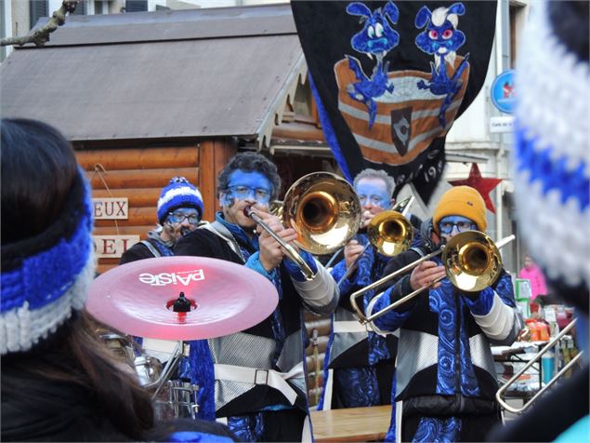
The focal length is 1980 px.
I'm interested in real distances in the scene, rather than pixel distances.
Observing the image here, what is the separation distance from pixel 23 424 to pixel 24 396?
51 millimetres

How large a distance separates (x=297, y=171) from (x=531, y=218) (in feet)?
63.6

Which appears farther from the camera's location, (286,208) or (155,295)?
(286,208)

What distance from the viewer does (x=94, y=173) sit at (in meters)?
18.3

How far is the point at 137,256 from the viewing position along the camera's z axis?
36.9 feet

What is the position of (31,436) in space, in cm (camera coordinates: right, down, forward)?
(-37, 30, 280)

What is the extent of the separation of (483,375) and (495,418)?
213 mm

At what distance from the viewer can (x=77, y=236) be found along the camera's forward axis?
9.60 feet

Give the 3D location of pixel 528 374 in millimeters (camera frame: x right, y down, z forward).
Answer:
(2085, 1367, 17696)

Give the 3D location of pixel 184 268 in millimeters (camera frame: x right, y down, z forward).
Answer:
(-403, 171, 7210)

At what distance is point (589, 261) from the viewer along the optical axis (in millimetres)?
1765

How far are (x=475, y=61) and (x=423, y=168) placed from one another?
3.12ft

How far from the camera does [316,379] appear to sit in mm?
15719

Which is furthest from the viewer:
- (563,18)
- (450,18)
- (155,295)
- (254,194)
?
(450,18)

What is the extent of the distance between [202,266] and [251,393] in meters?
0.88

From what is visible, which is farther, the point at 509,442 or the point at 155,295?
the point at 155,295

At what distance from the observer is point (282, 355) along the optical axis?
8019 millimetres

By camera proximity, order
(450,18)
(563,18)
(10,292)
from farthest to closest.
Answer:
(450,18)
(10,292)
(563,18)

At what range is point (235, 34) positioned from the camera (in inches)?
746

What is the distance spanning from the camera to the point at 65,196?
2.92 metres

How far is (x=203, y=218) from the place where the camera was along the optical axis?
55.8 ft

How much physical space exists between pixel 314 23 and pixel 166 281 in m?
7.55

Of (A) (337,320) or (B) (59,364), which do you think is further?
(A) (337,320)
